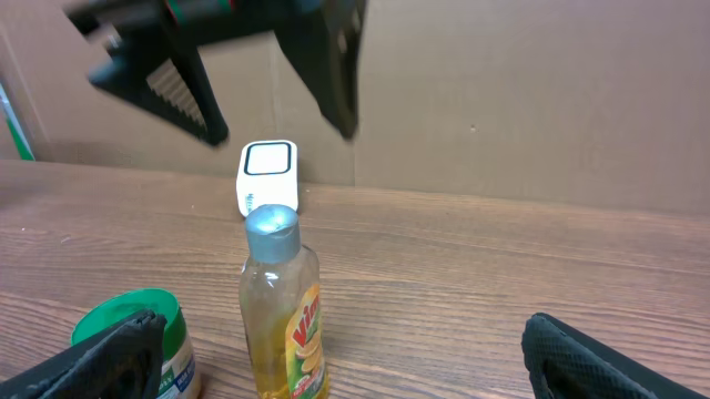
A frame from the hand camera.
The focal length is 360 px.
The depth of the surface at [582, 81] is 0.499 metres.
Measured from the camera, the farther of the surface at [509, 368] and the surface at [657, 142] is the surface at [657, 142].
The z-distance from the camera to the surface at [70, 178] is 0.724 metres.
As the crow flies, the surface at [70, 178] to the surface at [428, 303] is 0.755 metres.
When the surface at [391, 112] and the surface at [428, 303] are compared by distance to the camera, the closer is the surface at [428, 303].
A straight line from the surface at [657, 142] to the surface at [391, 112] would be 0.384 metres long.
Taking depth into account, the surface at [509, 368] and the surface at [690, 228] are 0.408 metres apart.
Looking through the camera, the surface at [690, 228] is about 0.500 metres away.
